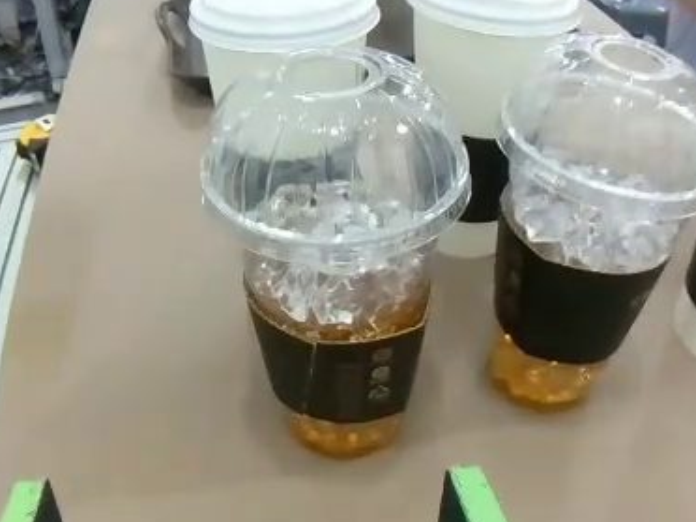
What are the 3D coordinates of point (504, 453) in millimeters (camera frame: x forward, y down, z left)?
(306, 90, -74)

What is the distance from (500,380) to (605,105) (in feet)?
0.529

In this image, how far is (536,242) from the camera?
25.8cm

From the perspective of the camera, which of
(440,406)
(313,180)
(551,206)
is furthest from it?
(440,406)

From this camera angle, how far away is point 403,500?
289mm

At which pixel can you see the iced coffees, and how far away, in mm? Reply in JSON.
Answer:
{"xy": [333, 262], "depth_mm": 204}

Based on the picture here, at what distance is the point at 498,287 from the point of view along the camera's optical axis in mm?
300

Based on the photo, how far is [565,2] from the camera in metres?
0.305

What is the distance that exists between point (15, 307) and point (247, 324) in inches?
5.67

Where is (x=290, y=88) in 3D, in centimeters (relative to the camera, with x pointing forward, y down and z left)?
(20.4, -5.3, 1.7)

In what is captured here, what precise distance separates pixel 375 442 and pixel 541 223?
12.3 centimetres

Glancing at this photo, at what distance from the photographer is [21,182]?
2.308 feet

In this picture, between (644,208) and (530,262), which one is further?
(530,262)

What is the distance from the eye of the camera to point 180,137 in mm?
509

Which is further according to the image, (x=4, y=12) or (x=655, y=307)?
(x=4, y=12)

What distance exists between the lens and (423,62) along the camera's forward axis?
1.106ft

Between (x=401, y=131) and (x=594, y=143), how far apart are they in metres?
0.069

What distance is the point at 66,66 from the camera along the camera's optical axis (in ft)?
7.451
